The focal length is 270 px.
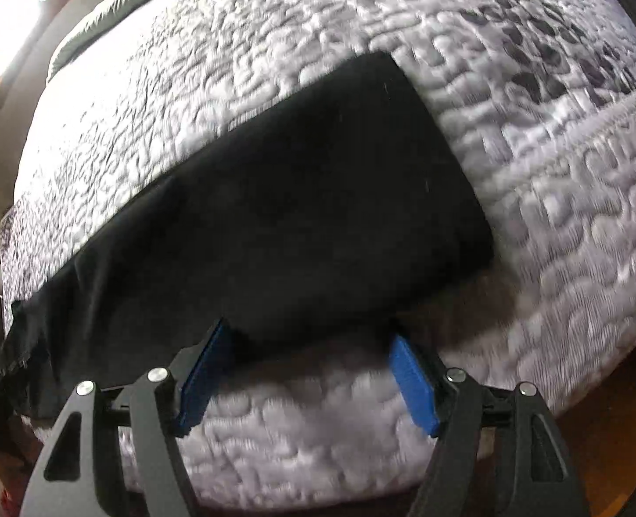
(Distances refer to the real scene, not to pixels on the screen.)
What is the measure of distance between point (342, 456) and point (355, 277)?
0.087 metres

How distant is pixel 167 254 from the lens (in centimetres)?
13.8

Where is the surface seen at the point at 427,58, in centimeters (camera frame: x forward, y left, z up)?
(10.9, -6.1, 10.8)

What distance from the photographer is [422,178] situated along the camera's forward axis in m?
0.101

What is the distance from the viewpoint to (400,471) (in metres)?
0.095

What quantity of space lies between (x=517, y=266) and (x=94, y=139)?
0.395 meters

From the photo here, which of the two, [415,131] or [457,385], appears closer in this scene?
[457,385]

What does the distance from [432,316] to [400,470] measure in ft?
0.254

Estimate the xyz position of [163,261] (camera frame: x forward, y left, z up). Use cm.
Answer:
(13.9, 8.9, -0.2)

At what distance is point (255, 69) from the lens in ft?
0.458

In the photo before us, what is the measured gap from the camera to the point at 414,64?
0.363ft

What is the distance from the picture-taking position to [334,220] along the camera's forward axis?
4.35 inches

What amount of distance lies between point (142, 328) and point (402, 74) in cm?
20.8

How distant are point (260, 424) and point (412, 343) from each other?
8.7 cm

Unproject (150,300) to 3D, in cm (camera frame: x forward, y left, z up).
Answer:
(14.0, 10.1, -2.6)

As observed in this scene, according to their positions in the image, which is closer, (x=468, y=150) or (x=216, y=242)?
(x=468, y=150)

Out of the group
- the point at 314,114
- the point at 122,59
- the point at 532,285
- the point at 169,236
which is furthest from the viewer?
the point at 122,59

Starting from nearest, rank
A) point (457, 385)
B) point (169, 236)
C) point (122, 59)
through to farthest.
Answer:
1. point (457, 385)
2. point (169, 236)
3. point (122, 59)

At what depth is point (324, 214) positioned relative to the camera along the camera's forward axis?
11.2 centimetres

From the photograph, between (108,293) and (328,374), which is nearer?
(328,374)

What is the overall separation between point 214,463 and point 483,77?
0.877 feet

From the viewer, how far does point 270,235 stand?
11.9cm

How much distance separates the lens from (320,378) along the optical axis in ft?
0.370
